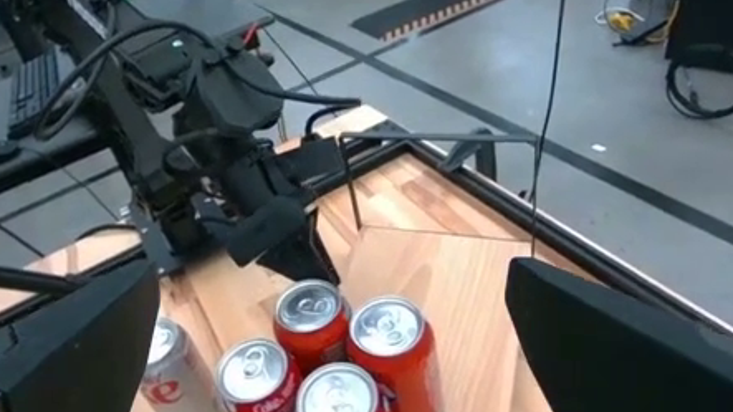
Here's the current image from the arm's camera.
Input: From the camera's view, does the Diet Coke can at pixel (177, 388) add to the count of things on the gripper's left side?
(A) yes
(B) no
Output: (A) yes
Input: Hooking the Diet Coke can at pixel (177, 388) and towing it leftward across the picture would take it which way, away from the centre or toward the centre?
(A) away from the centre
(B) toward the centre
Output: (A) away from the centre
